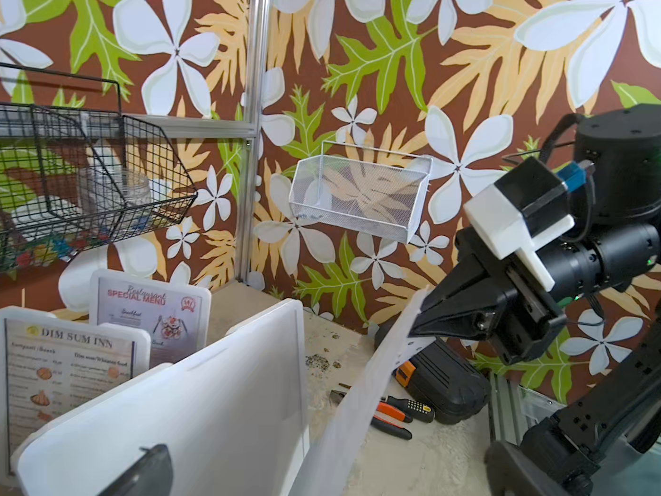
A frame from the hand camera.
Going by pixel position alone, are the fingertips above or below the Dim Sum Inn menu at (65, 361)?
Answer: The fingertips appear below the Dim Sum Inn menu at (65, 361) in the 2D image.
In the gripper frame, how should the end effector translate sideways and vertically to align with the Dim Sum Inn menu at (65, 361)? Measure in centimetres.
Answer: To center the Dim Sum Inn menu at (65, 361) on the tool axis, the gripper moves 30.9 centimetres left and 15.6 centimetres down.
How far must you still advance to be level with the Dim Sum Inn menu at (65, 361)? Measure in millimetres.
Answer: Moving straight along its axis, the tool tip reaches the level of the Dim Sum Inn menu at (65, 361) after 226 millimetres.
